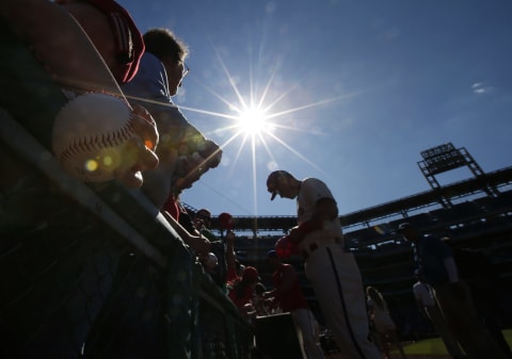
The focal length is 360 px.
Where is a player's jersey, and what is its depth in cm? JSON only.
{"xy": [309, 206], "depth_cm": 245.3}
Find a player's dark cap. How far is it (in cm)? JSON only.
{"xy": [275, 181], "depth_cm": 273.5}
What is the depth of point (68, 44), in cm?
85.4
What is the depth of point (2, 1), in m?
0.747
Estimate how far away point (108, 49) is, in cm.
114.2
